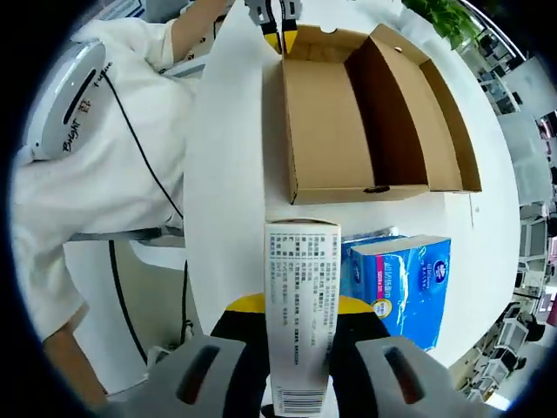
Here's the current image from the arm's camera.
Measured in 3D, the distance from the blue tissue pack seen at <406, 283> to the white printed pack seen at <299, 279> is 10.8 cm.
Seen from the camera, pixel <359, 287> lies at a depth of 14.0 cm.
From the viewpoint of this photo, the white printed pack seen at <299, 279> is 6.6 cm away.
Between the shoe box seen at <335, 114> and the table seen at <235, 174>, the distance is 18.1 cm.
In camera coordinates, the table seen at <235, 174> has a depth of 24.3 cm.
From the viewpoint of this photo, the shoe box seen at <335, 114> is 25.7 cm away.
The z-distance from the camera to pixel <173, 196> is 28.9 cm.
